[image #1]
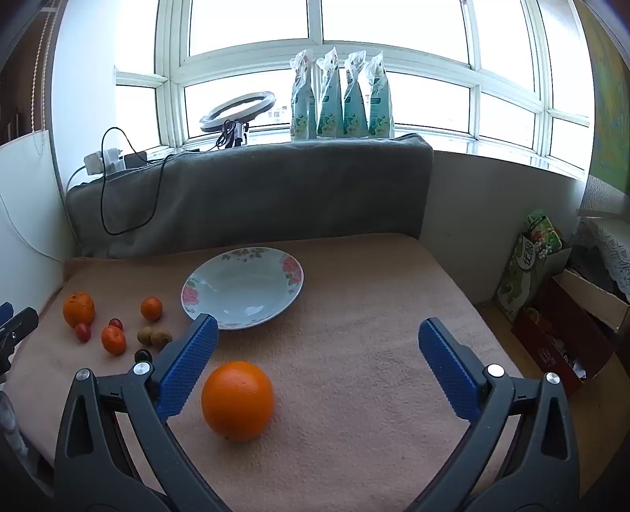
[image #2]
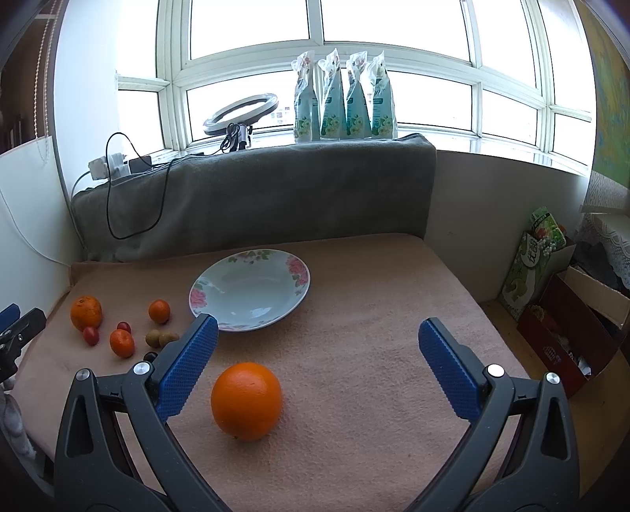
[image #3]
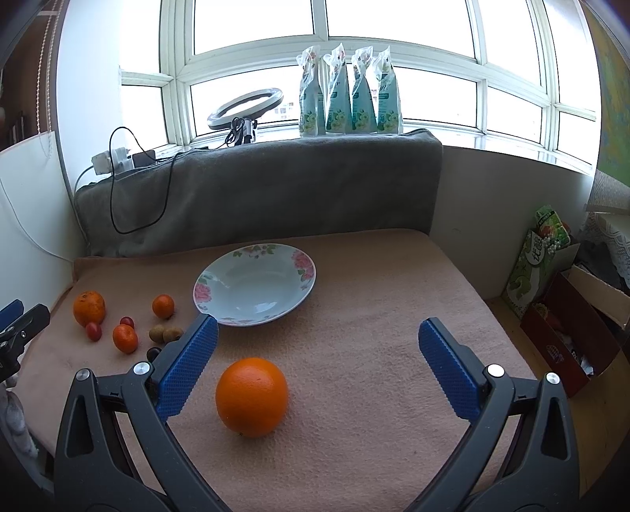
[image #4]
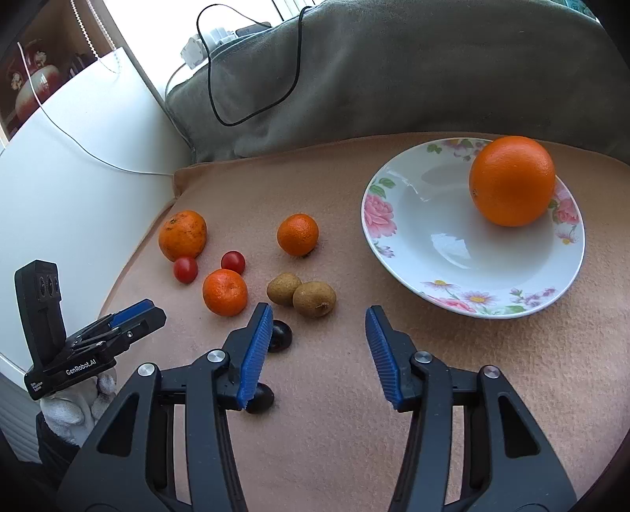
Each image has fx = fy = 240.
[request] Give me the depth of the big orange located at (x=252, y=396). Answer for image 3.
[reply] About 16.0cm
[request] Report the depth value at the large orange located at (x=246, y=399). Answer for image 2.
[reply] About 16.0cm
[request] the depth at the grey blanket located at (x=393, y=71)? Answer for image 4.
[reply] About 18.4cm
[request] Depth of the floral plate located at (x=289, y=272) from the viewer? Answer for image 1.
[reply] About 35.2cm
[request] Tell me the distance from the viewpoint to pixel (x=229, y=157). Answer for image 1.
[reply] About 36.1cm
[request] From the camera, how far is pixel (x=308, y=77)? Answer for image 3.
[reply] About 45.6cm
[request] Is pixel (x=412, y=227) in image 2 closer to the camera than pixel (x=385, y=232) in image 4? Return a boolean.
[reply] False
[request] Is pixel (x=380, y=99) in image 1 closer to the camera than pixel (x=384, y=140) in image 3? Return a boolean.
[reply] False
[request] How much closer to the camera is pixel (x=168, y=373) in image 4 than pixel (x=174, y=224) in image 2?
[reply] 32.6cm
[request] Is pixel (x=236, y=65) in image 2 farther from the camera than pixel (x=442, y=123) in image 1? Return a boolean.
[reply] False
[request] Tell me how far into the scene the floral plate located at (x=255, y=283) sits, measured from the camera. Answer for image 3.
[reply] About 35.9cm
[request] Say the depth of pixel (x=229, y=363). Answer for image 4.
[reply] About 7.3cm
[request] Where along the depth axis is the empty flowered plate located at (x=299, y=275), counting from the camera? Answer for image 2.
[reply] About 34.9cm
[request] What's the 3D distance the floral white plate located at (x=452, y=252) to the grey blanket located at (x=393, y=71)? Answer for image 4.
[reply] About 18.2cm
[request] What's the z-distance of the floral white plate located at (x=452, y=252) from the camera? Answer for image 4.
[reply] About 15.4cm
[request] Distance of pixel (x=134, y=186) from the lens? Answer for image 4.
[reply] About 36.4cm
